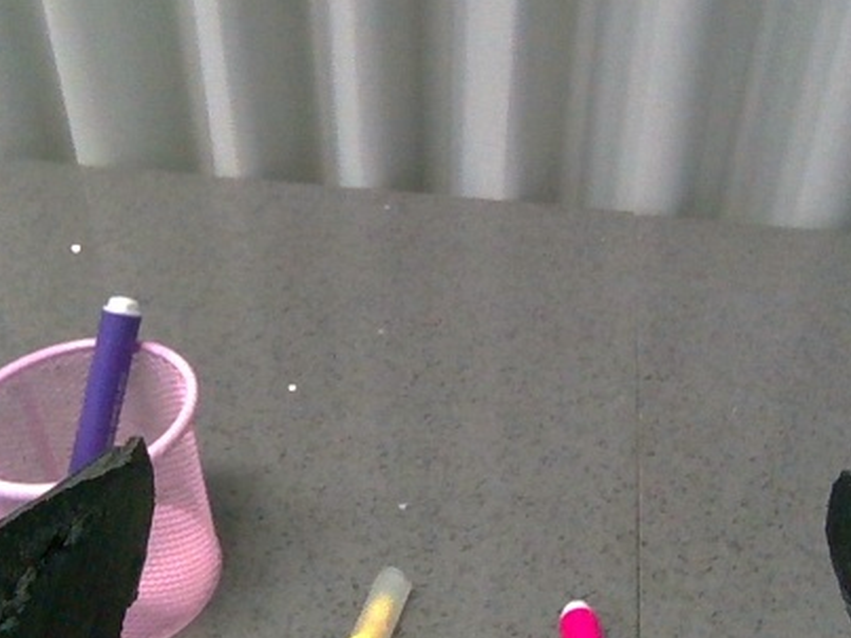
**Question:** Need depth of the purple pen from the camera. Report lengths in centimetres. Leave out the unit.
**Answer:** 31.6

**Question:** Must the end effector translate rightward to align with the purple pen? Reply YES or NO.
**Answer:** NO.

